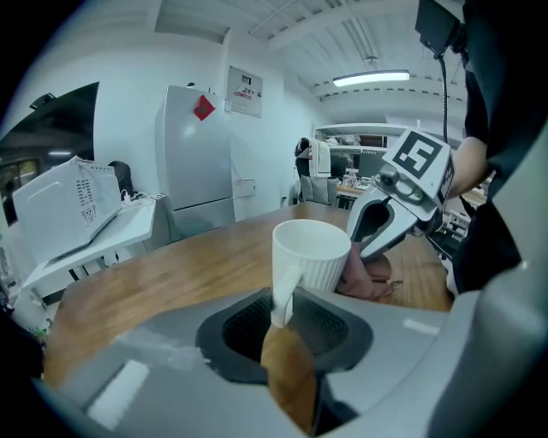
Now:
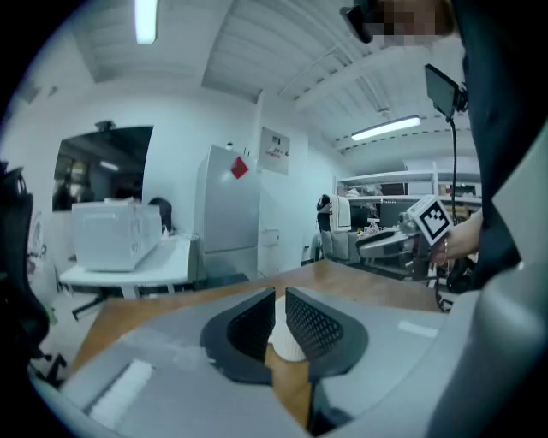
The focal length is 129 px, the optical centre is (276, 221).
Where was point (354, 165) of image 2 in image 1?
[333, 114]
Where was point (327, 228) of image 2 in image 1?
[307, 174]
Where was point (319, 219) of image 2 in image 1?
[298, 165]
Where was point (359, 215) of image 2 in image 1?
[337, 165]
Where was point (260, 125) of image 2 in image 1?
[227, 64]
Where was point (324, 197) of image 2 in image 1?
[304, 140]
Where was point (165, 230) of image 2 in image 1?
[126, 195]
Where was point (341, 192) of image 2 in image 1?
[319, 139]
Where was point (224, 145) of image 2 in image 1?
[185, 85]
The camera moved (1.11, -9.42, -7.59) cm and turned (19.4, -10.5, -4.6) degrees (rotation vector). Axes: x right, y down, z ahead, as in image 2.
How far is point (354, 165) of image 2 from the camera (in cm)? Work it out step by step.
In image 1: (333, 114)
Lens distortion: too large to triangulate
Depth ≈ 301.4 cm
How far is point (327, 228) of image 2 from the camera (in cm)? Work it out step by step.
In image 1: (307, 174)
Lens distortion: small
Corrected for the turn = (307, 174) rotated by (-19.4, 10.5, 4.6) degrees = (333, 222)
Parallax in x = 333 - 327 = 6 px, too small to triangulate
Depth ≈ 138.8 cm
